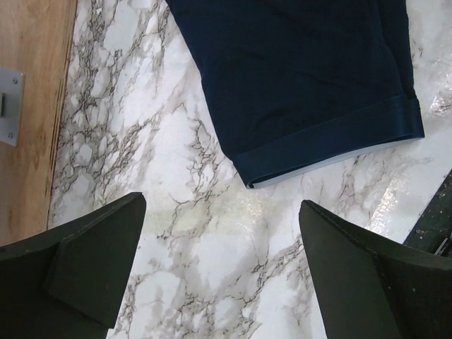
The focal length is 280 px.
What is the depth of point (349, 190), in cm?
25.1
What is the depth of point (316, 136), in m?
0.24
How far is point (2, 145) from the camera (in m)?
0.39
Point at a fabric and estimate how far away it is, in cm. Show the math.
Pixel: (308, 81)
Edges: (205, 96), (408, 34)
Span in the image = sqrt((408 - 205)^2 + (96 - 34)^2) = 212 px
Physical span ≈ 17.9 cm
Depth = focal length * physical span / span in the image = 280 * 17.9 / 212 = 23.6 cm
